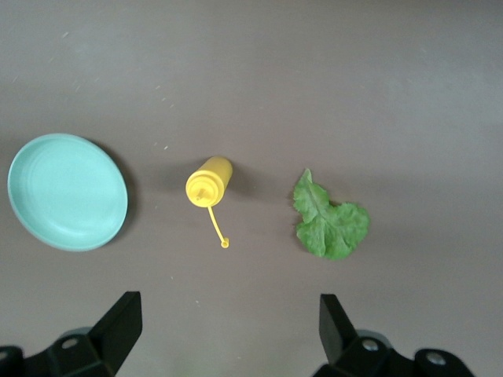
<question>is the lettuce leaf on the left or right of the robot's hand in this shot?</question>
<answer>right</answer>
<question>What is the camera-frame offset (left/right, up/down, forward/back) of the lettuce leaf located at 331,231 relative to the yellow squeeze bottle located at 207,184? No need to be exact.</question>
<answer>right 19 cm, down 8 cm, forward 16 cm</answer>
